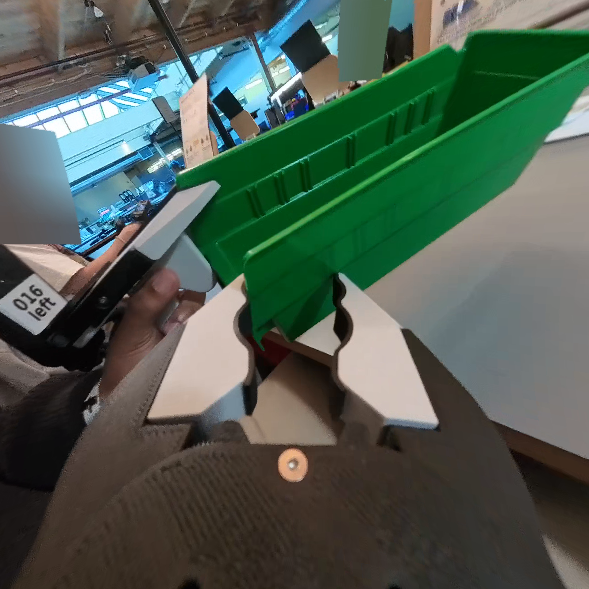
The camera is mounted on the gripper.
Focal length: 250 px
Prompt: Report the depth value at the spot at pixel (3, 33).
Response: 347.3 cm

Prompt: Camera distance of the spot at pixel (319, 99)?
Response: 196.7 cm

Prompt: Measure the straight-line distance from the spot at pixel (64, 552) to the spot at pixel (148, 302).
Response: 14.5 cm

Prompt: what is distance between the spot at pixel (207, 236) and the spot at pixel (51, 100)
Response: 693.6 cm

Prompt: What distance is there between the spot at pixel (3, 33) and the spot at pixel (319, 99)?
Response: 501.3 cm

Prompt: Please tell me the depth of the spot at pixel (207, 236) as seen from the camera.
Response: 18.1 cm

